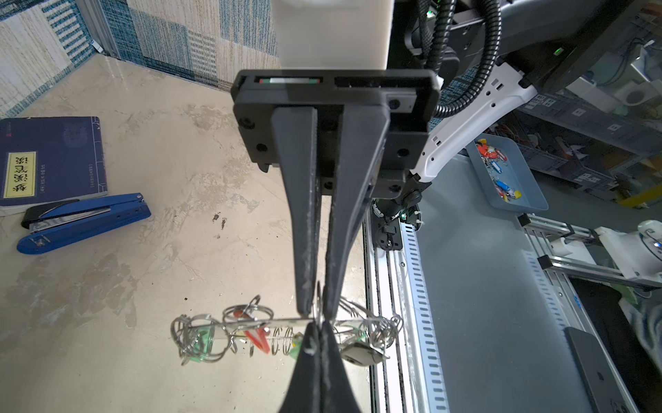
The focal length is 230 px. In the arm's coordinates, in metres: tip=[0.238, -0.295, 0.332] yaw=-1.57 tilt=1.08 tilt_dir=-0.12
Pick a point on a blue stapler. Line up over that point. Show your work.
Blue stapler: pixel (82, 221)
Going straight down, the gripper lands at: (315, 333)
Error right in the image ≈ -0.296 m
Error up in the image ≈ 0.166 m
Image right, in the arm's axes = (cos(yaw), sin(yaw)) = (cos(-1.57), sin(-1.57)) = (0.001, -1.000)
Image up, in the arm's axes = (-sin(yaw), cos(yaw)) = (1.000, 0.001)
Move = error right × image right + error up × image up = -0.296 × (0.001, -1.000) + 0.166 × (1.000, 0.001) = (0.166, 0.296) m
Target = tip + move = (0.238, -0.295) + (0.166, 0.296) = (0.404, 0.001) m
Distance to move = √(0.166² + 0.296²) = 0.339 m
Lined up before moving (within 0.02 m)? 0.339 ≥ 0.02, so no
